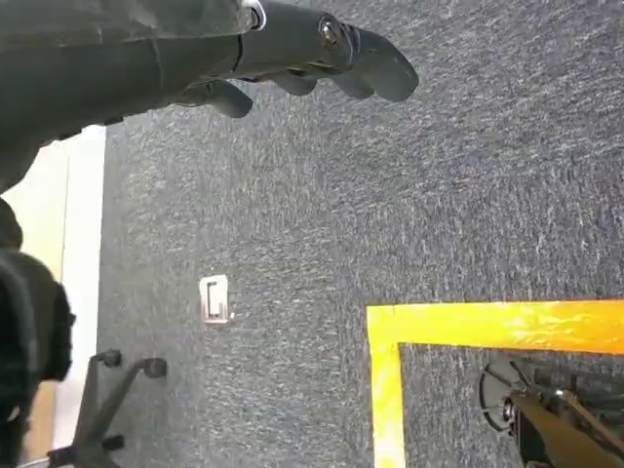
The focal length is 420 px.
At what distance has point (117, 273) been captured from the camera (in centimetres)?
149.1

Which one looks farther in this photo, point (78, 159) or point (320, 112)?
point (78, 159)

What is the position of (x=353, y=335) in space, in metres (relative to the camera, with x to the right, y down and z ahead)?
(0.073, 0.181, 0.741)

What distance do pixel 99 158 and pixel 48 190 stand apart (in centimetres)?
23.0

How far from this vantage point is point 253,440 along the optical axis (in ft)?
2.996

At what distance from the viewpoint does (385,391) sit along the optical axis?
0.686m

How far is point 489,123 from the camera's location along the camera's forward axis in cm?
58.6

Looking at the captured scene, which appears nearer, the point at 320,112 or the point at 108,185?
the point at 320,112

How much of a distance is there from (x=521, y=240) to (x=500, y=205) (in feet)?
0.181

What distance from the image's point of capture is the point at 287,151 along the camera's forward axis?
90.1 cm

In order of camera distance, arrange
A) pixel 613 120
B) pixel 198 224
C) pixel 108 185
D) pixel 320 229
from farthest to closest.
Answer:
pixel 108 185 > pixel 198 224 > pixel 320 229 > pixel 613 120

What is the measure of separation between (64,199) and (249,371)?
1201mm

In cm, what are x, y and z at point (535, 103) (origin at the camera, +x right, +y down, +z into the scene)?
(29.3, -17.1, 54.2)

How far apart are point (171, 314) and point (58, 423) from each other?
78.6 cm

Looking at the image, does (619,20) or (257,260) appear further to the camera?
(257,260)

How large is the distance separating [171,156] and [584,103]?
1.080 meters

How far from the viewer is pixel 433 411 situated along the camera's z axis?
620mm

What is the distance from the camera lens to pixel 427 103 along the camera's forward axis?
662 millimetres

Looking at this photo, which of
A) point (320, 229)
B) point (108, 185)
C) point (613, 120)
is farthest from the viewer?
point (108, 185)

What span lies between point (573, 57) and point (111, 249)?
1.509 m

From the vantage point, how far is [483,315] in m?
0.575

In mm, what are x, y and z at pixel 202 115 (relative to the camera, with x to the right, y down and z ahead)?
(-304, -328, 1158)

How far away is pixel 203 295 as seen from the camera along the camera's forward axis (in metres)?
1.092
